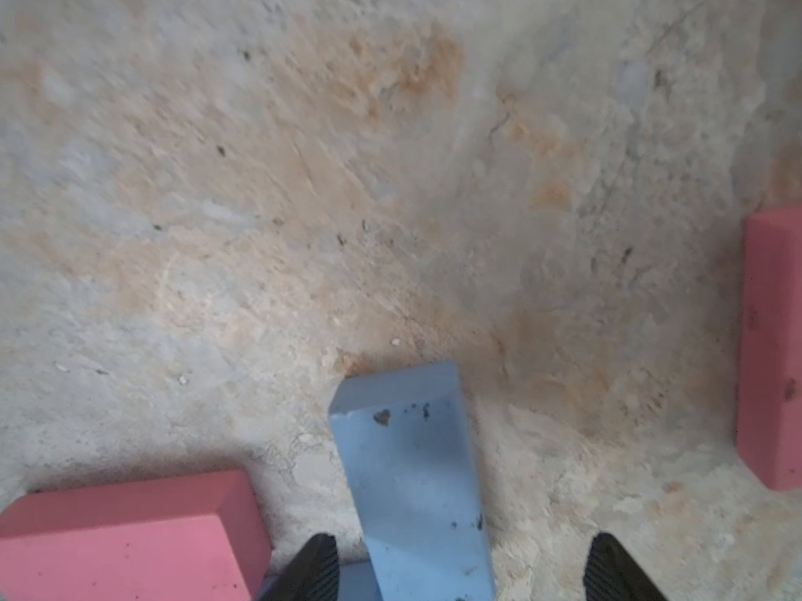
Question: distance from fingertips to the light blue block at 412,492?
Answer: That's about 1.7 cm.

